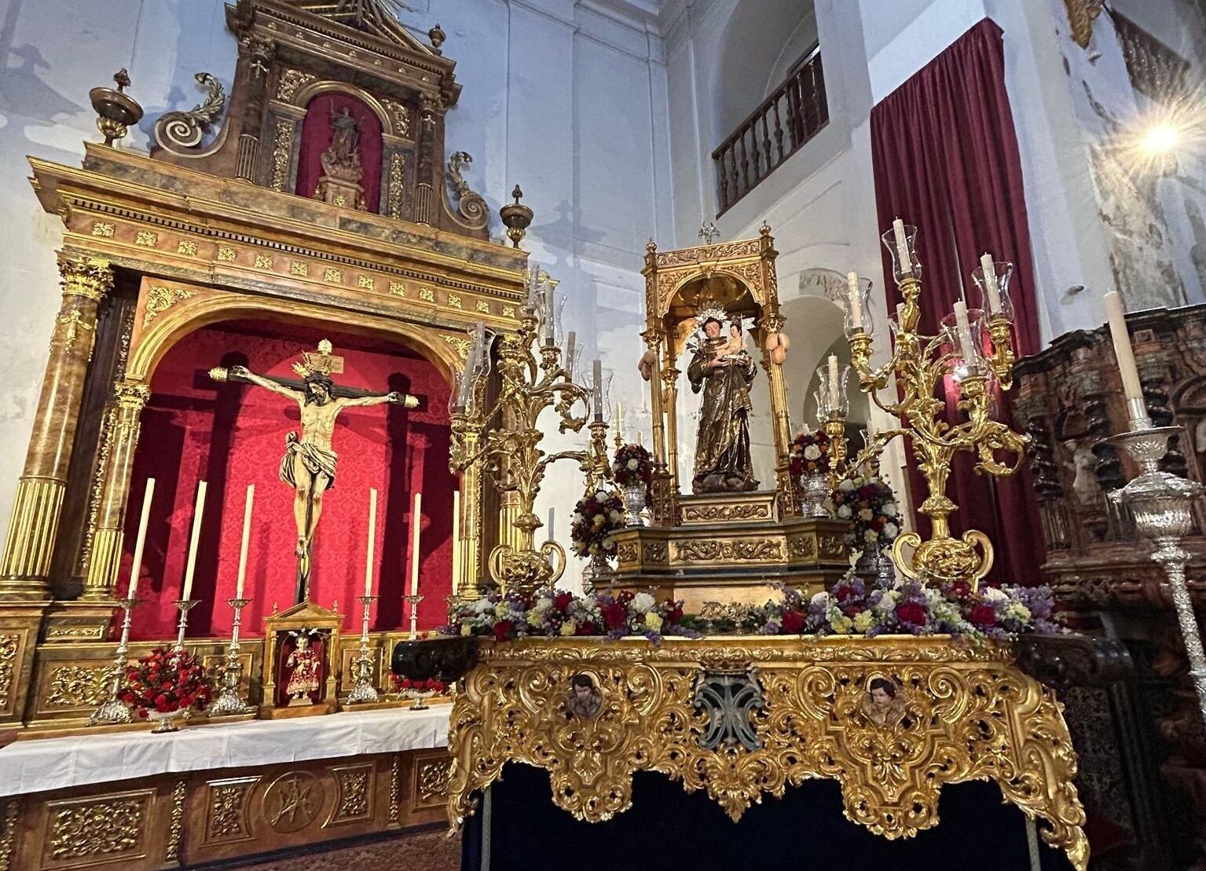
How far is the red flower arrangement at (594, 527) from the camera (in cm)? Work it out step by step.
Endpoints: (598, 489), (598, 557)
Real size ≈ 35.6 cm
Size in the image = 557 - 489 = 68 px
Focal length ≈ 660 px
Depth = focal length * real size / size in the image = 660 * 35.6 / 68 = 345.5 cm
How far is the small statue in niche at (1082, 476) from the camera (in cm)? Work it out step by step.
Endpoints: (1078, 441), (1089, 504)
Real size ≈ 30.1 cm
Size in the image = sqrt((1089 - 1078)^2 + (504 - 441)^2) = 64 px
Depth = focal length * real size / size in the image = 660 * 30.1 / 64 = 310.4 cm
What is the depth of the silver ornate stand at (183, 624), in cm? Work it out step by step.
Endpoints: (190, 599), (175, 651)
Real size ≈ 34.1 cm
Size in the image = sqrt((190 - 175)^2 + (651 - 599)^2) = 54 px
Depth = focal length * real size / size in the image = 660 * 34.1 / 54 = 416.8 cm
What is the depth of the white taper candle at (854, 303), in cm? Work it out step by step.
Endpoints: (851, 271), (857, 329)
Real size ≈ 20.7 cm
Size in the image = sqrt((857 - 851)^2 + (329 - 271)^2) = 58 px
Depth = focal length * real size / size in the image = 660 * 20.7 / 58 = 235.6 cm
